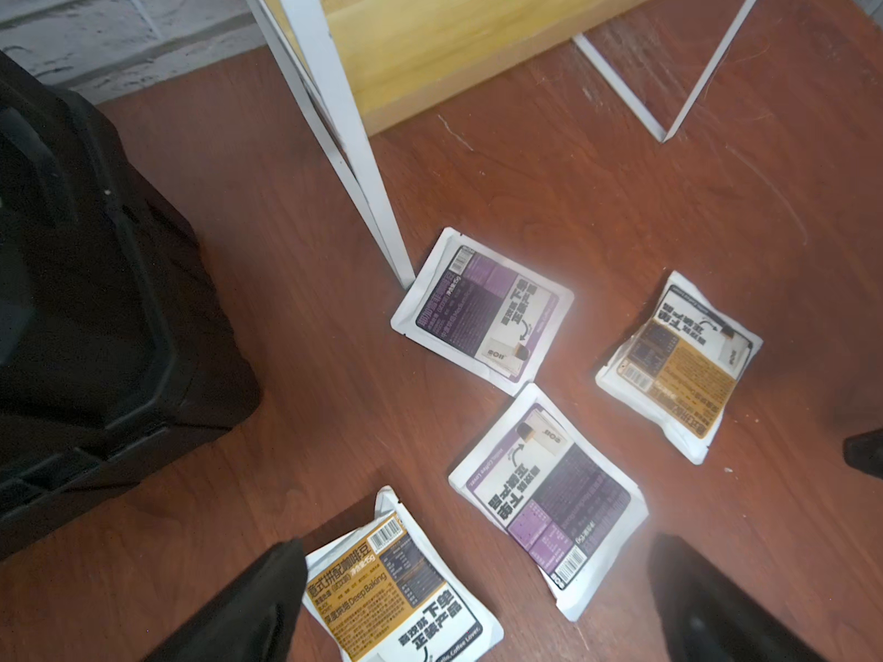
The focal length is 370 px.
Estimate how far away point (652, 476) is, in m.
0.28
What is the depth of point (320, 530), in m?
0.27
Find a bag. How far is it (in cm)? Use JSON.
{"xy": [534, 476], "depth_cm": 26.8}
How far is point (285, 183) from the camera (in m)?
0.34
